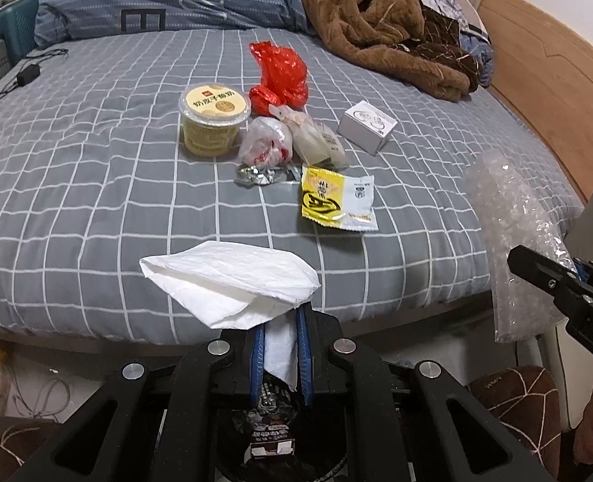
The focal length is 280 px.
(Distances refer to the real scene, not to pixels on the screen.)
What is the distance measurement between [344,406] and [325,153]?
0.292 m

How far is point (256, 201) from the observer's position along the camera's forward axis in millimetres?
287

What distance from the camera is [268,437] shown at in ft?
1.529

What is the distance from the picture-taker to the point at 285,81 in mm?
342

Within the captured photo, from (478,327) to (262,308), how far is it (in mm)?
1113

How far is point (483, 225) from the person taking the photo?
6.78 inches

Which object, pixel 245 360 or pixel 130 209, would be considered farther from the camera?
pixel 130 209

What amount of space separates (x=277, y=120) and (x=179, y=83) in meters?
0.253

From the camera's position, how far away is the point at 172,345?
241 millimetres

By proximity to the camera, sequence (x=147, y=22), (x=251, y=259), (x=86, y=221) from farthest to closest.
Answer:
(x=147, y=22) > (x=86, y=221) > (x=251, y=259)

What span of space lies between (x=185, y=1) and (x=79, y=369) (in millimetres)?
1128

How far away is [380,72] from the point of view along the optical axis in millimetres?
652

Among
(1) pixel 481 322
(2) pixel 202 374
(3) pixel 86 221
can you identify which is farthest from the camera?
(1) pixel 481 322

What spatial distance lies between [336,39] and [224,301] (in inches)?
32.67

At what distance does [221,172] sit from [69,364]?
727 millimetres

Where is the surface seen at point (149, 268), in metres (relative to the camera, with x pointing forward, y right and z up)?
(0.092, -0.054, -0.010)

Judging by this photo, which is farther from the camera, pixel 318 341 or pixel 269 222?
pixel 269 222

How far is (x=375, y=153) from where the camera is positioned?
0.391m

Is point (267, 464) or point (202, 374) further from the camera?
point (267, 464)

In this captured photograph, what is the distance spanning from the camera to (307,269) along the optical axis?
115 millimetres

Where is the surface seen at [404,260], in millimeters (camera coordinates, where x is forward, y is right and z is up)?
(296, 123, -23)

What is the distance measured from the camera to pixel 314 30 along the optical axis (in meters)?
0.723

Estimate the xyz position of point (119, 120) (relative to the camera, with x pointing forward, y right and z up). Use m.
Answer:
(0.320, -0.262, 0.179)
